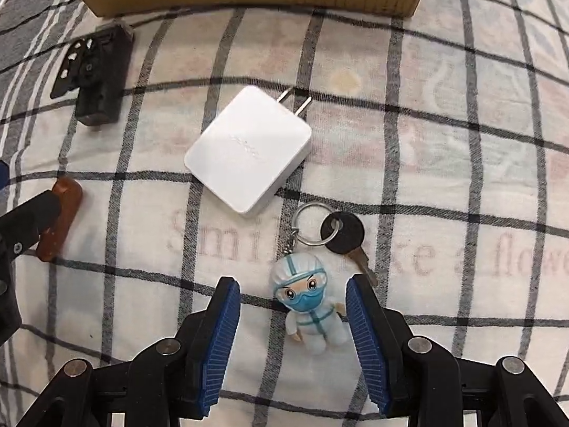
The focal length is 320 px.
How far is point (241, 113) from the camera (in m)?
0.15
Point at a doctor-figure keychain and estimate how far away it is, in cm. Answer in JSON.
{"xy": [296, 277], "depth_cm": 13.8}
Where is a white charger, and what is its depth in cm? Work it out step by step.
Pixel: (255, 142)
Opposite edges: (213, 192), (286, 107)
Span in pixels = √((286 − 213)² + (192 − 107)²) = 112 px
Real span ≈ 5.3 cm
Depth = focal length × real span ÷ span in pixels = 320 × 5.3 ÷ 112 = 15.1 cm
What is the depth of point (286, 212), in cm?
16.7
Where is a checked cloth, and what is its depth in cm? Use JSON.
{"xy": [503, 139], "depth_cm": 16.5}
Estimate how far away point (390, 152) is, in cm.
16.8
